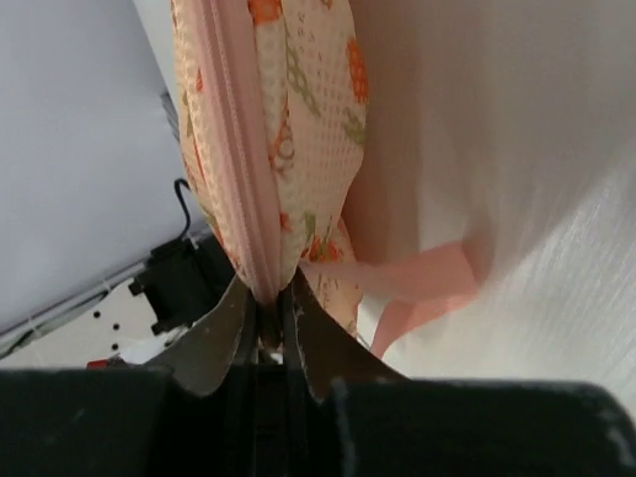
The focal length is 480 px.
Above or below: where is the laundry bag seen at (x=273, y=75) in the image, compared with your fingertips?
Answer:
In the image, the laundry bag seen at (x=273, y=75) is above the fingertips.
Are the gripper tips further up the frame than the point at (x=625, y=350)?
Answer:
Yes.
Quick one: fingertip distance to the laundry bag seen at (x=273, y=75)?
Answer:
0.07m, roughly.
